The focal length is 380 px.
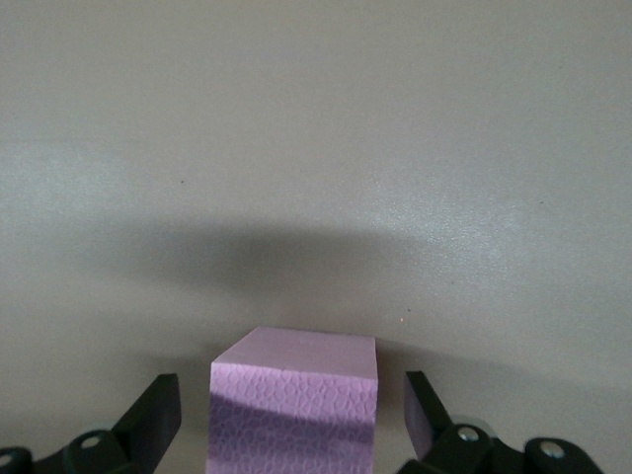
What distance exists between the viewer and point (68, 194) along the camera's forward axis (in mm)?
211

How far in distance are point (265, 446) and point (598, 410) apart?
0.515 ft

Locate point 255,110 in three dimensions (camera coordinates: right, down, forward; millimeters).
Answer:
(-33, -67, 199)

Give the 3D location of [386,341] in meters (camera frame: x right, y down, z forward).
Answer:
(0.034, 0.051, 0.190)

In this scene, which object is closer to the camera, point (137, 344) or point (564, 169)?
point (564, 169)

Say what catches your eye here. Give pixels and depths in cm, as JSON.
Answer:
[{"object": "pink foam cube", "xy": [294, 400], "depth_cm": 13.5}]

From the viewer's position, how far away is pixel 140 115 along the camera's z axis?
20.7cm

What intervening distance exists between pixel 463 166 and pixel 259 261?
0.370 ft

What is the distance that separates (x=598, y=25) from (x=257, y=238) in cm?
19.5

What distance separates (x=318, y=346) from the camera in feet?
0.561

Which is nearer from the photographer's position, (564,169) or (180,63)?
(564,169)

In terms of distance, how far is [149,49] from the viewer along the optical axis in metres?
0.207

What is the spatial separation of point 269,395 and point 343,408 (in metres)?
0.027

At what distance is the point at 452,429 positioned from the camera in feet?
0.353

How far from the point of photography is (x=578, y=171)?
0.595 ft

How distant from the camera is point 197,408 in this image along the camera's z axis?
7.88 inches

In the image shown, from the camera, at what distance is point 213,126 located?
202 millimetres
